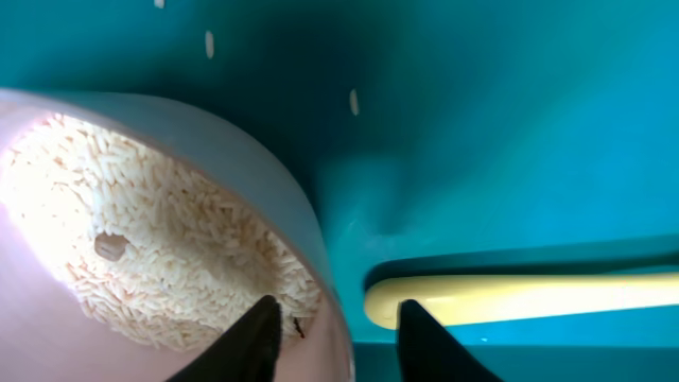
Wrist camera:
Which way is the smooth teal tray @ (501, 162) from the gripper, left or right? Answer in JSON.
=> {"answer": "right"}
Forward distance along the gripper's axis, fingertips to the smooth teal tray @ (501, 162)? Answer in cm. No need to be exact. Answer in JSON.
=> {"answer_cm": 2}
